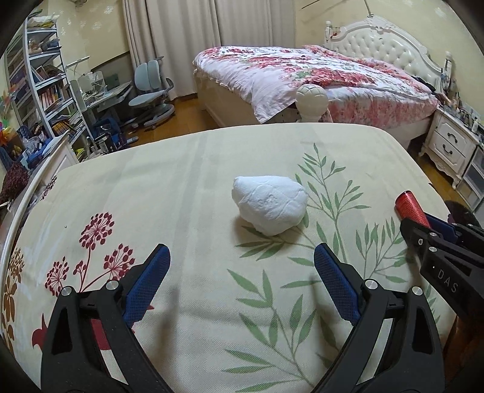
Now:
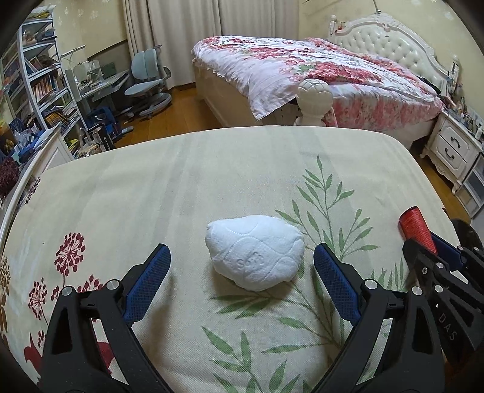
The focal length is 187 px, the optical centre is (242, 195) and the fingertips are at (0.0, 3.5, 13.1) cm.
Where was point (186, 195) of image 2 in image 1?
[209, 175]
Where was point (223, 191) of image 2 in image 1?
[239, 170]
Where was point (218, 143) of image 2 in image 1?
[232, 136]
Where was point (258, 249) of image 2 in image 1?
[273, 193]
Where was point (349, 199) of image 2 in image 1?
[342, 173]
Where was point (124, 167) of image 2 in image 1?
[148, 159]
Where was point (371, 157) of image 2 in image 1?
[361, 143]
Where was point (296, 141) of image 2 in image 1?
[297, 133]
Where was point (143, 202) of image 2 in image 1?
[170, 182]
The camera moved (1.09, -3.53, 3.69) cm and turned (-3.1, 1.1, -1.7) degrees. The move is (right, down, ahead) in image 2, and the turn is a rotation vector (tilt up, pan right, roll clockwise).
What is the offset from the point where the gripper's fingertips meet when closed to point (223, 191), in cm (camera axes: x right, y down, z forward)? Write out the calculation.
In image 1: (239, 170)
Lens distortion: small
With the camera's turn undone = (239, 170) rotated by (3.1, -1.1, 1.7) degrees = (236, 159)
Parallax in y = 159 - 191 = -32 px
Pixels from centre = 159 - 195 = -36 px
Depth = (focal length × move down - pixels from centre × move ahead) / parallax = (187 × (-3.53) - (-36) × 3.69) / (-32) = (-660.11 - (-132.84)) / (-32) = -527.27 / (-32) = 16.5 cm
Right of the camera = (x - centre x) × depth / focal length = (223 - 242) × 16.5 / 187 = -1.7 cm
Down from the camera = (y - centre y) × depth / focal length = (191 - 195) × 16.5 / 187 = -0.4 cm
From the fingertips = (right, down, depth) - fingertips = (-1.7, -0.4, 16.5) - (0.0, 3.5, 13.1) = (-1.7, -3.9, 3.4) cm
If I closed now, would that point be between the fingertips? no
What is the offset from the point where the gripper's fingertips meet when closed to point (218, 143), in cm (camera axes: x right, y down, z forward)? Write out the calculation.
In image 1: (232, 136)
Lens distortion: small
With the camera's turn undone = (232, 136) rotated by (3.1, -1.1, 1.7) degrees = (230, 124)
Parallax in y = 124 - 143 = -19 px
Pixels from centre = 124 - 195 = -71 px
Depth = (focal length × move down - pixels from centre × move ahead) / parallax = (187 × (-3.53) - (-71) × 3.69) / (-19) = (-660.11 - (-261.99)) / (-19) = -398.12 / (-19) = 21.0 cm
Right of the camera ≈ -2.8 cm
Down from the camera ≈ -6.0 cm
From the fingertips = (right, down, depth) - fingertips = (-2.8, -6.0, 21.0) - (0.0, 3.5, 13.1) = (-2.8, -9.5, 7.9) cm
If I closed now, would that point be between the fingertips? no
